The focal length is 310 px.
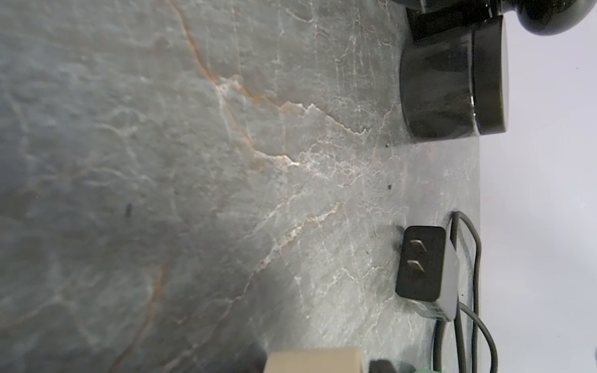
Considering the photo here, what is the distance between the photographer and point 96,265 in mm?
65

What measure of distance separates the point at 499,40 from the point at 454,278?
0.142 meters

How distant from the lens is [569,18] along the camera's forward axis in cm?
19.6

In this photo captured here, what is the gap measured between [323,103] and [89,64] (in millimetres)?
89

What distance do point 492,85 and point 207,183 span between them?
0.176 metres

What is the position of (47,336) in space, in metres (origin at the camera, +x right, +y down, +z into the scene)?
(-0.047, 0.026, 0.058)

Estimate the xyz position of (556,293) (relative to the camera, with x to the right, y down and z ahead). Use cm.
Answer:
(42.7, 16.7, 49.5)

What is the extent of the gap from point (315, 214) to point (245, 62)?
0.059m

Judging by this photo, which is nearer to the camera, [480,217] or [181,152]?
[181,152]

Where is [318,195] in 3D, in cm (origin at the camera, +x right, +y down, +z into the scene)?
(0.8, 0.4, 13.0)

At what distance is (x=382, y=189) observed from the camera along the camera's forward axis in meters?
0.185

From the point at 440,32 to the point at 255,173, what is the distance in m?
0.181

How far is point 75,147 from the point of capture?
63 millimetres

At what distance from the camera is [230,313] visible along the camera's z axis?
0.301ft

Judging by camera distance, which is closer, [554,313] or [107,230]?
[107,230]

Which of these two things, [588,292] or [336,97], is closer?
[336,97]

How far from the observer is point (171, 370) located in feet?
0.249

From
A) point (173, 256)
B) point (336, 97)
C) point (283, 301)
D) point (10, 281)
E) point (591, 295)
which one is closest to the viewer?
point (10, 281)

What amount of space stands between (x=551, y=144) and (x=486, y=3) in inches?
16.09

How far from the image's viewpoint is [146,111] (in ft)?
0.246

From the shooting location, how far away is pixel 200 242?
0.085m

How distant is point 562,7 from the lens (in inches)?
7.53

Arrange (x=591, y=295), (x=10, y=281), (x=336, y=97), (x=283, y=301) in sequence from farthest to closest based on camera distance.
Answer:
1. (x=591, y=295)
2. (x=336, y=97)
3. (x=283, y=301)
4. (x=10, y=281)
